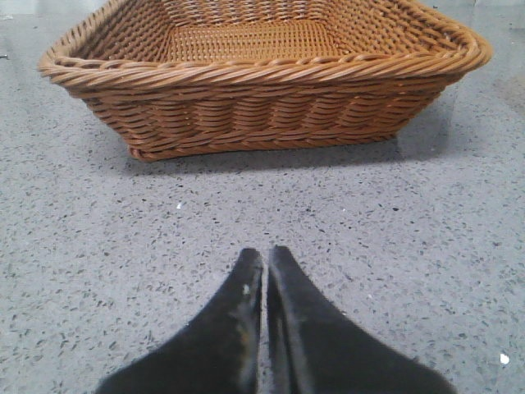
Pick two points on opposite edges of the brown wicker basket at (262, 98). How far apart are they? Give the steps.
True size ≈ 20.4 cm
Edges: (51, 80), (458, 80)
Size in the image = 458 − 51 = 407 px
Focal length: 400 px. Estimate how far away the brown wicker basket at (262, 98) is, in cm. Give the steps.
Depth = focal length × true size ÷ size in the image = 400 × 20.4 ÷ 407 = 20.0 cm
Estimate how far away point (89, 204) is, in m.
0.218
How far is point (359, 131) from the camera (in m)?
0.249
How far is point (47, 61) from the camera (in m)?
0.205
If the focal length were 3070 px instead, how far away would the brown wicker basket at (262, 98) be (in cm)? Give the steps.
Depth = focal length × true size ÷ size in the image = 3070 × 20.4 ÷ 407 = 153.9 cm
